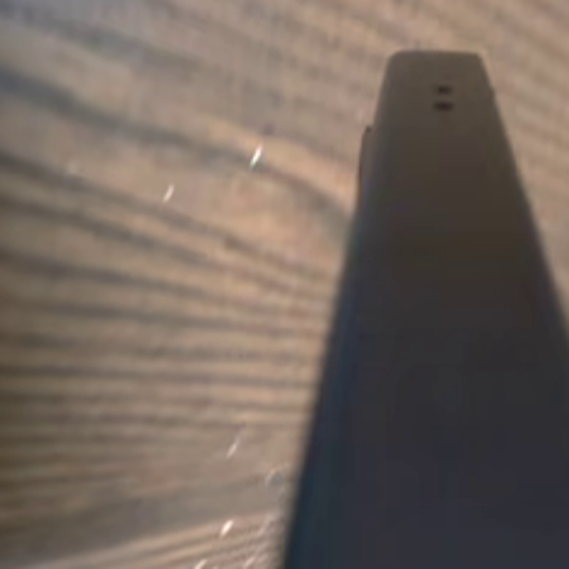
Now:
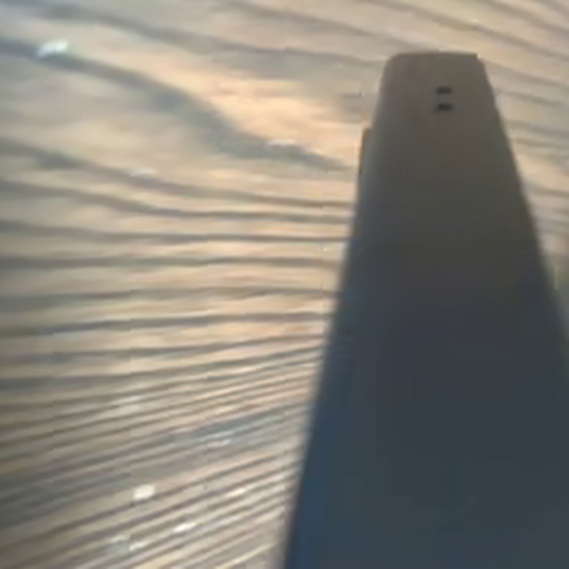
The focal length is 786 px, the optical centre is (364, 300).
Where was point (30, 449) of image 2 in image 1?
[164, 470]
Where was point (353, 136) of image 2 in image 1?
hidden
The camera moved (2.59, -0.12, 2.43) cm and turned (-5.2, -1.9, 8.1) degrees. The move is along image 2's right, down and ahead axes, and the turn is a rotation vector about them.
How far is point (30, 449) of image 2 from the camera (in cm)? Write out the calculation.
Same point in image 1: (164, 470)
Lens distortion: small
With the camera's turn undone = (164, 470) rotated by (5.2, 1.9, -8.1) degrees = (215, 420)
Shift in x = 215 - 30 = 185 px
Pixels from centre = 215 - 364 = -149 px
Depth = (focal length · move right - pixels from centre · move ahead) / shift = (786 · 2.59 - (-149) · 2.43) / 185 = (2035.74 - (-362.07)) / 185 = 2397.81 / 185 = 13.0 cm
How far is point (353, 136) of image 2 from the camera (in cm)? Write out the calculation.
Same point in image 1: hidden, so can't triangulate
Estimated depth ≈ 17.7 cm
